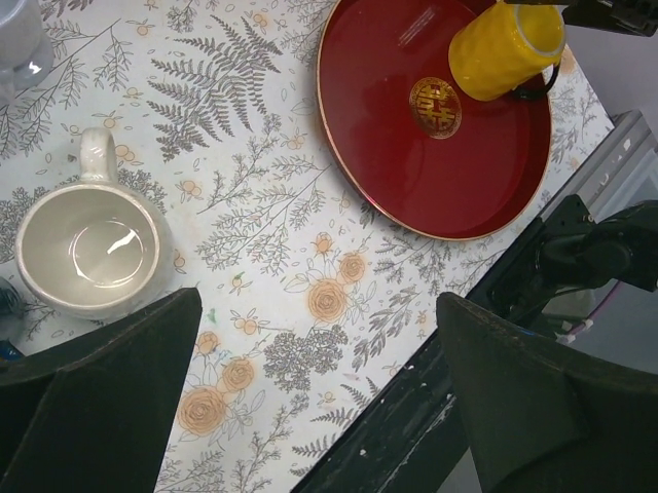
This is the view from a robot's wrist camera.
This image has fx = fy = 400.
- Which one is deeper in the image, the yellow mug at (506, 49) or the point at (117, 59)?
- The yellow mug at (506, 49).
- closer to camera: the white mug at (90, 252) or the point at (287, 88)?
- The white mug at (90, 252).
- From this vantage point, how far off is the point at (541, 89)?
- Roughly 47.9 cm.
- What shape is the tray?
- The tray is round.
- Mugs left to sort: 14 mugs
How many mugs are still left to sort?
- 14 mugs
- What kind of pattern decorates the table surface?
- It has a pattern of flowers and leafy, fern-like sprigs.
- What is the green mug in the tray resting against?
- The mug in the tray is yellow, not green.
